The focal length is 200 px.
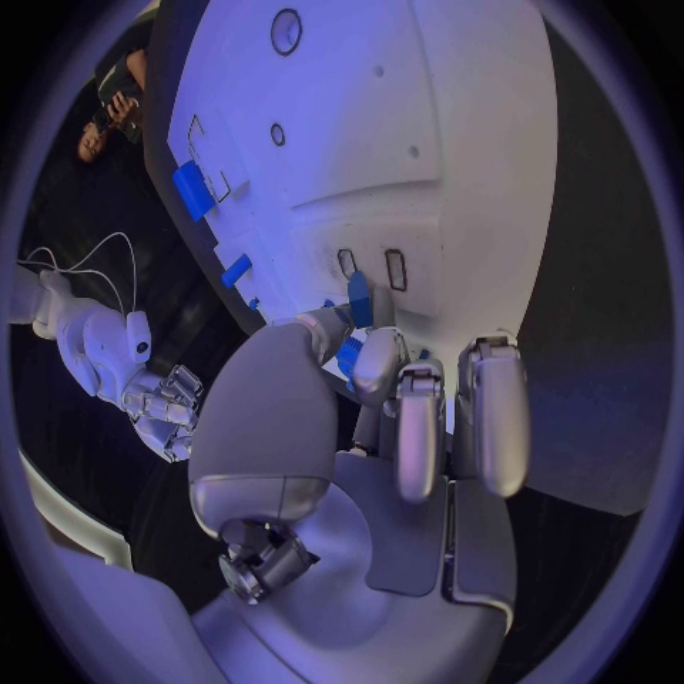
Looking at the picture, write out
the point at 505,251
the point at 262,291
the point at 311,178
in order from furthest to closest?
the point at 262,291 → the point at 311,178 → the point at 505,251

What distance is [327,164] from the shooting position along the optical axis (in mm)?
89

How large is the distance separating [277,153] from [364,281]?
3.61 inches

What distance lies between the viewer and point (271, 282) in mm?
220

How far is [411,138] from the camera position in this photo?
0.060 m

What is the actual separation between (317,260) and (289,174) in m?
0.058

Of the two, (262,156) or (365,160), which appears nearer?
(365,160)

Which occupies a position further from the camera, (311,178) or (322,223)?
(322,223)

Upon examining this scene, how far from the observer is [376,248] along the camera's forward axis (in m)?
0.110

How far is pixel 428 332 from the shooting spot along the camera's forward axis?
13.7cm

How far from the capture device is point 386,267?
11.4 cm

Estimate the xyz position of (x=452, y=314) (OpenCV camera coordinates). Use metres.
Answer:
(0.069, -0.015, 0.114)

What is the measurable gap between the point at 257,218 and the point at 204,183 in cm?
10.0

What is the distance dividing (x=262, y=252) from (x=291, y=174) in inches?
4.22

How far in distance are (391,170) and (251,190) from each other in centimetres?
13.7

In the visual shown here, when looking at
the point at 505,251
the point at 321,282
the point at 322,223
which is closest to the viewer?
the point at 505,251

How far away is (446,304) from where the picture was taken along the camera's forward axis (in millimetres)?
111

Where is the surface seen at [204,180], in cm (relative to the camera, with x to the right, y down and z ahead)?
(-16.9, -15.6, 16.3)

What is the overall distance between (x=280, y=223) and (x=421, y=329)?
139 millimetres

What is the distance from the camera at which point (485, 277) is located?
85 millimetres

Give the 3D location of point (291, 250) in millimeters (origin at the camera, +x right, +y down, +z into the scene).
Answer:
(-50, -70, 170)

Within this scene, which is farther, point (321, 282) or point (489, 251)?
point (321, 282)

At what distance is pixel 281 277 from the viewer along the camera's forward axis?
0.699 ft
